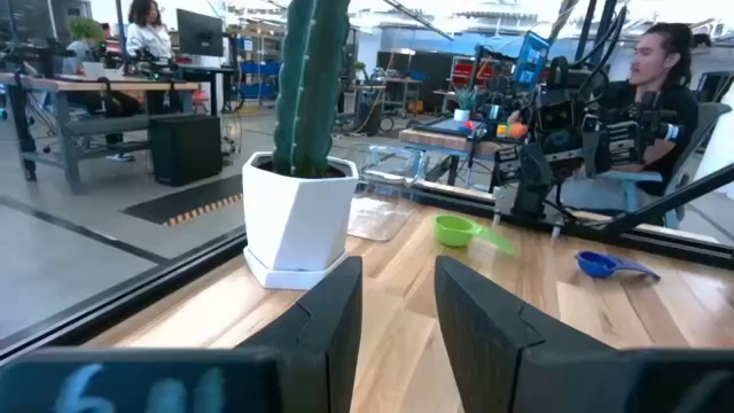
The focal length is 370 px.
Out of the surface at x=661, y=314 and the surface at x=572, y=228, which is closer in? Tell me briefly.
I'd say the surface at x=661, y=314.
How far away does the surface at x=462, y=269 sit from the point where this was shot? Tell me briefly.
96 millimeters.
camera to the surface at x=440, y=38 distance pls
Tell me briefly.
4602 millimeters or so.
